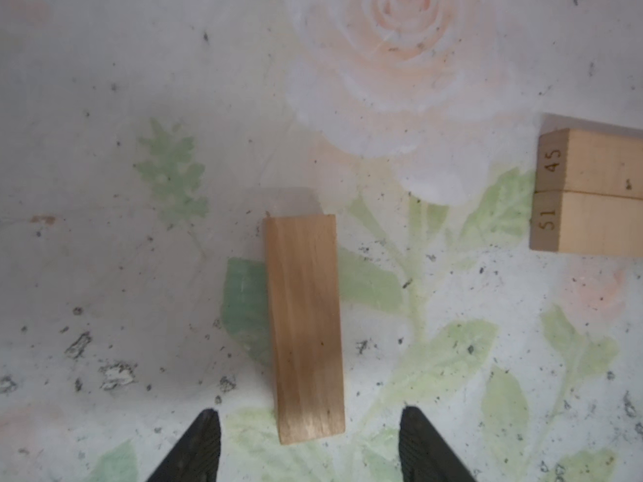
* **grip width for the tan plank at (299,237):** 0.025 m.
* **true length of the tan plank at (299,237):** 0.075 m.
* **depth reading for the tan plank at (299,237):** 0.114 m.
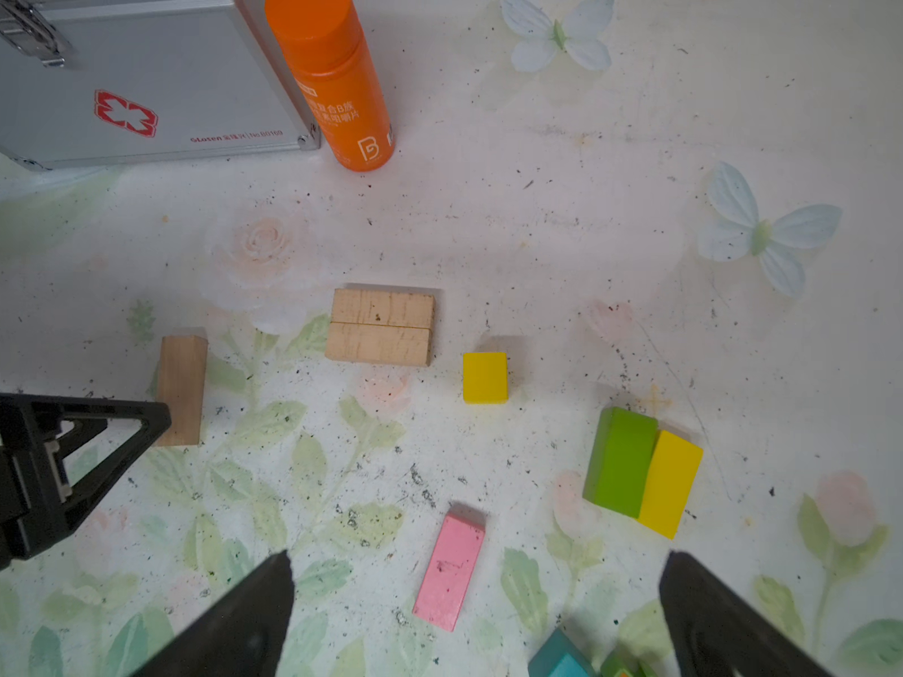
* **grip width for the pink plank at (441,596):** 0.027 m.
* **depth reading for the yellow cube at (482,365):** 0.255 m.
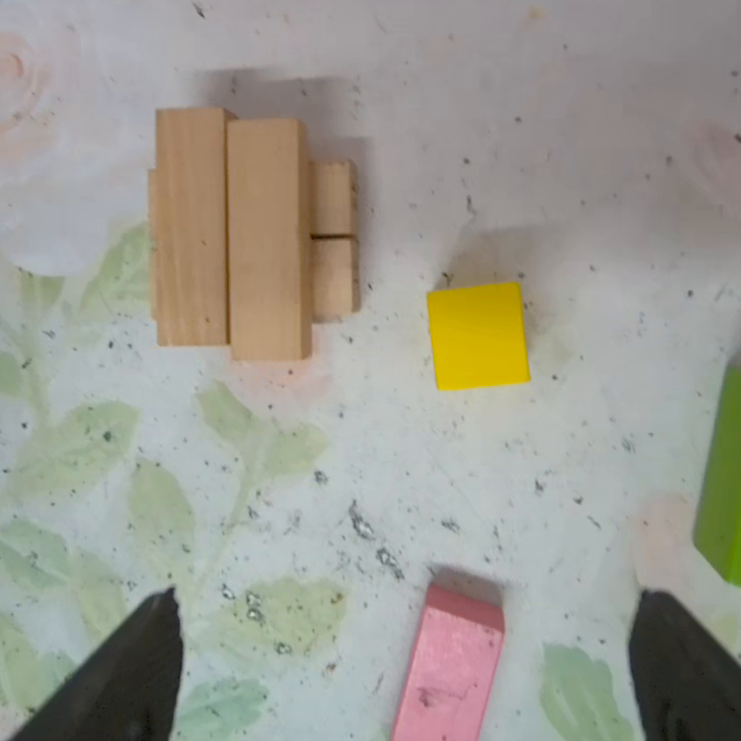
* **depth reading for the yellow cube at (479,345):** 0.189 m.
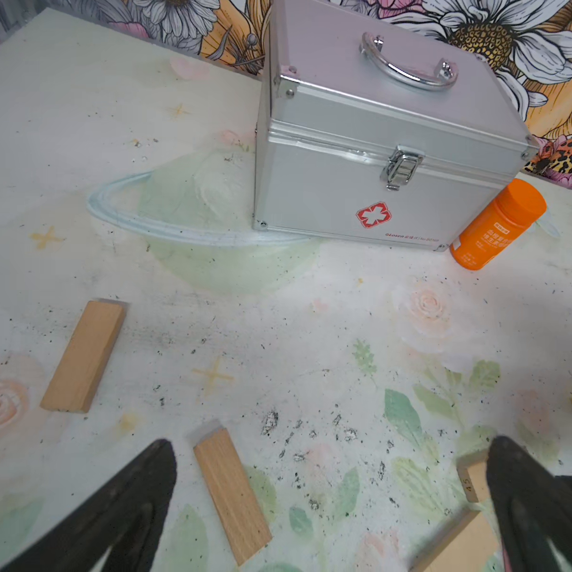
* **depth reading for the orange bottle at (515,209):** 0.351 m.
